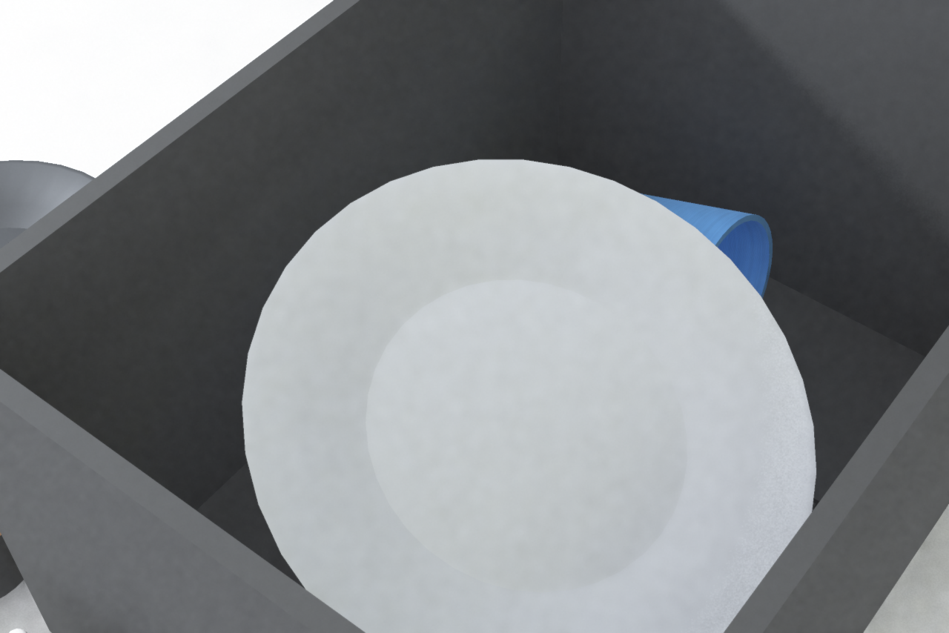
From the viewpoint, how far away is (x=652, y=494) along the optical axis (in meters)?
0.62

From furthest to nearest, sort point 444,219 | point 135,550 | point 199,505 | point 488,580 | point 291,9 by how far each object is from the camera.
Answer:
point 291,9 > point 199,505 > point 444,219 > point 488,580 > point 135,550

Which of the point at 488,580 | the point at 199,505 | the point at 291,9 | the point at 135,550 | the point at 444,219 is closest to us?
the point at 135,550

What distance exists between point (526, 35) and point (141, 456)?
0.29 metres

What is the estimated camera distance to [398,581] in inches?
22.47

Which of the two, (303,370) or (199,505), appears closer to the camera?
(303,370)

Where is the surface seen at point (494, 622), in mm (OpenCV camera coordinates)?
(8, 122, 574)

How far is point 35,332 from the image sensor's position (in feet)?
1.80

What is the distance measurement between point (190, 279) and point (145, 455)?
90 millimetres

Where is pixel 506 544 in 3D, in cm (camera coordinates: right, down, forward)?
(1.3, 9.4, 59.4)

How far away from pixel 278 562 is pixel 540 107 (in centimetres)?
29.3

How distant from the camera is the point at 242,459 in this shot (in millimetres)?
721

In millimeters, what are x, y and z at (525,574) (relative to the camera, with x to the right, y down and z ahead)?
(21, 106, 590)

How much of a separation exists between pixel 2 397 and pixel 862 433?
435 mm

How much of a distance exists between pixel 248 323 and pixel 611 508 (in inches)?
7.44

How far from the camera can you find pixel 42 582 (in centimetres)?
61.3

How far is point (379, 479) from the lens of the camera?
59.4 cm

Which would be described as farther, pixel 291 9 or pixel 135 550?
pixel 291 9

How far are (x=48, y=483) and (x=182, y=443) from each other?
164 mm

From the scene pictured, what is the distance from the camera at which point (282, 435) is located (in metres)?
0.58

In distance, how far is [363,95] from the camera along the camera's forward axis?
0.66 m

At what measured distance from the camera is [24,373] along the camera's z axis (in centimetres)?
55.5
